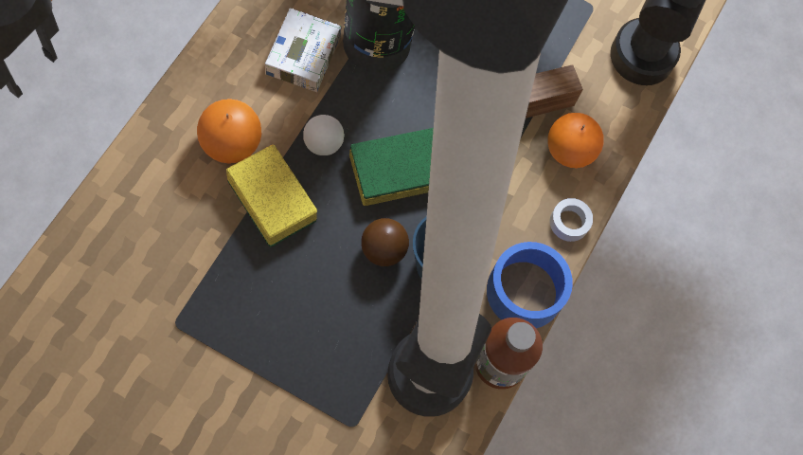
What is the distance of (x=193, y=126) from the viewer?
1.345 m

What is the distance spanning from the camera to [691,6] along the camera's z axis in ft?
4.184

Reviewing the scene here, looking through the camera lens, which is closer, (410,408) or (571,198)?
(410,408)

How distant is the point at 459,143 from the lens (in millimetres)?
659

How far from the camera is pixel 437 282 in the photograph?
0.887 meters

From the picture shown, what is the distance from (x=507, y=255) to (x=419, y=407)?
0.206m

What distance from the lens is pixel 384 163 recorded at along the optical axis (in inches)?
51.84

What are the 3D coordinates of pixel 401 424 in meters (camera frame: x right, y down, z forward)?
(0.001, 0.224, 1.240)

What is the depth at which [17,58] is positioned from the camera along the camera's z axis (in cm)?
237.5

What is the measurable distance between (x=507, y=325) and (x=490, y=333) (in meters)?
0.021

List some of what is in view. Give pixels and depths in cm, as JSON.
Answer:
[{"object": "sponge", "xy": [392, 166], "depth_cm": 131.6}]

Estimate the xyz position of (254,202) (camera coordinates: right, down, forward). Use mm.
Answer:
(-173, -30, 1277)

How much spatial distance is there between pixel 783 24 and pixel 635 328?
0.869 m

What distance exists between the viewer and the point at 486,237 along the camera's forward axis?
0.797 m

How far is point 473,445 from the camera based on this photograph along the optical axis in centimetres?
123.9

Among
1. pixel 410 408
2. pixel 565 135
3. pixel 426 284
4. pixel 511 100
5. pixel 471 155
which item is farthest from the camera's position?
pixel 565 135

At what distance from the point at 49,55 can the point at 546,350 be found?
1.463 meters

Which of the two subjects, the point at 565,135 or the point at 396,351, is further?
the point at 565,135
